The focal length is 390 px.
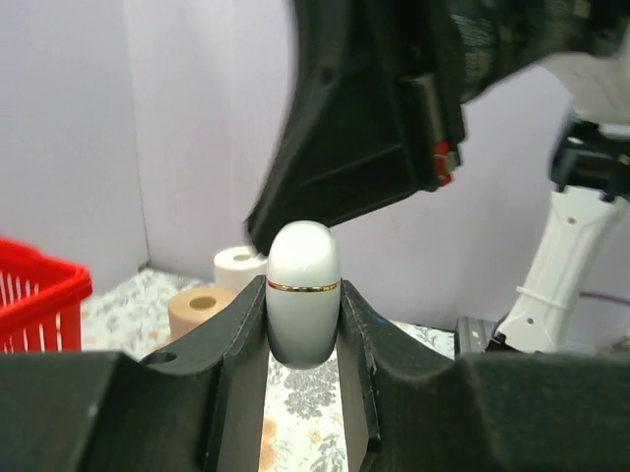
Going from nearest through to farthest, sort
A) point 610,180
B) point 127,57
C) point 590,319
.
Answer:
point 610,180 < point 590,319 < point 127,57

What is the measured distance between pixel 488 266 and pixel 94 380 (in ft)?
2.56

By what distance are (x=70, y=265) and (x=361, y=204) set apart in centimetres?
34.0

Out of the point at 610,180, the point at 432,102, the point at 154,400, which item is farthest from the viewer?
the point at 610,180

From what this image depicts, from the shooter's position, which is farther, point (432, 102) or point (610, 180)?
point (610, 180)

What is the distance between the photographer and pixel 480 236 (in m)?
0.71

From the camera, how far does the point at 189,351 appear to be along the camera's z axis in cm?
7.8

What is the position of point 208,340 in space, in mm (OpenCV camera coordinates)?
(-22, 23, 86)

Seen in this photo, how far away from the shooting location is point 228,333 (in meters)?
0.09

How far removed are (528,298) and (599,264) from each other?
35.4cm

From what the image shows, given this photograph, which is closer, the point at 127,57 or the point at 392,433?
the point at 392,433

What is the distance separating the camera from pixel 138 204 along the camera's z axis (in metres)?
0.91

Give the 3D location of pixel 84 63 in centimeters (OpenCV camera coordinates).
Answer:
(-41.6, -32.8, 71.1)

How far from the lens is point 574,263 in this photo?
1.330 ft

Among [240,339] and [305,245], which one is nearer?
[240,339]

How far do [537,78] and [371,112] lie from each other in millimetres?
583

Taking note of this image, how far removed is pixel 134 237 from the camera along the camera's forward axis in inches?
36.06

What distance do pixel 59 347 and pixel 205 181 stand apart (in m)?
0.53

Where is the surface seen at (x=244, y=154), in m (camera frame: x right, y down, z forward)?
(-0.129, -0.175, 0.798)

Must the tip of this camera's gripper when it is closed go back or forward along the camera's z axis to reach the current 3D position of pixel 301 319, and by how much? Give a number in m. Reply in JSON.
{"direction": "back", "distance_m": 0.043}

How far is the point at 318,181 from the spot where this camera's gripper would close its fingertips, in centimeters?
5.0

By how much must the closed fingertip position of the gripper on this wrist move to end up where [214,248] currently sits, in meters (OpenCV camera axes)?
(-0.215, 0.002, 0.750)

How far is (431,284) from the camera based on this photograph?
2.512 ft

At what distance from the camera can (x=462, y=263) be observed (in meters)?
0.74

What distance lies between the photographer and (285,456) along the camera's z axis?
1.536ft

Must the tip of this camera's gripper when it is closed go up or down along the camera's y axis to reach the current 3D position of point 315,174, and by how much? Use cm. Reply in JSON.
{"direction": "up", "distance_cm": 4.7}

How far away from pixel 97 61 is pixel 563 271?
2.771ft
